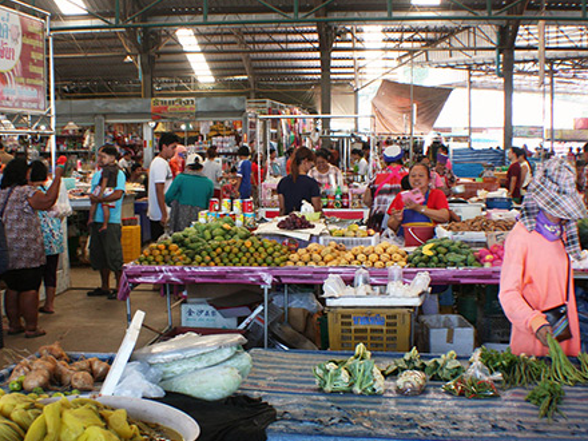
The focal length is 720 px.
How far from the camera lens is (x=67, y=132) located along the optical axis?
16.4 meters

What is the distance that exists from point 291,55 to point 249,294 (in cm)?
1861

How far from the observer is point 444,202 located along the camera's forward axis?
6959 mm

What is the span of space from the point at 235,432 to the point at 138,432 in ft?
3.20

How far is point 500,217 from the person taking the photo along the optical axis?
804 centimetres

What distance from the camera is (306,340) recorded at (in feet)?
18.6

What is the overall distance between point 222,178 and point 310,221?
5.39m

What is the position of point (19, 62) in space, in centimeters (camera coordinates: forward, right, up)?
(614, -239, 138)

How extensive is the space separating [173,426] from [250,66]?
22.7 m

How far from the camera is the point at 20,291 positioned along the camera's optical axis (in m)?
6.66

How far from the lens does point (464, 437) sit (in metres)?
2.69

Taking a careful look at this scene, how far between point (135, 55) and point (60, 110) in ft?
13.5

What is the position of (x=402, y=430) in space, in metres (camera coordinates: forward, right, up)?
(2.74, 0.41, -0.80)

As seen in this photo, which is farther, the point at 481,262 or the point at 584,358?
the point at 481,262

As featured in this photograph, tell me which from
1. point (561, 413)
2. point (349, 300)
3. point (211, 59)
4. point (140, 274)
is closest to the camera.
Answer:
point (561, 413)

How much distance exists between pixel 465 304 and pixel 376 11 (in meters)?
12.8

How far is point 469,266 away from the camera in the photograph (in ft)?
18.2

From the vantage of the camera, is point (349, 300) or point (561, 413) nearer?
point (561, 413)

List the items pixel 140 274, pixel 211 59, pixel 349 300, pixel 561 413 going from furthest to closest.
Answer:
pixel 211 59 → pixel 140 274 → pixel 349 300 → pixel 561 413

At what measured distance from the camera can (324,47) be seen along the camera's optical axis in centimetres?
1874

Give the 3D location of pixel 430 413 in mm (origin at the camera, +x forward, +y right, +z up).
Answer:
(2930, 553, -783)

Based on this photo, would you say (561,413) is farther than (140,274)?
No

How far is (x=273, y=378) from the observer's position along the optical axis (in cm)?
334
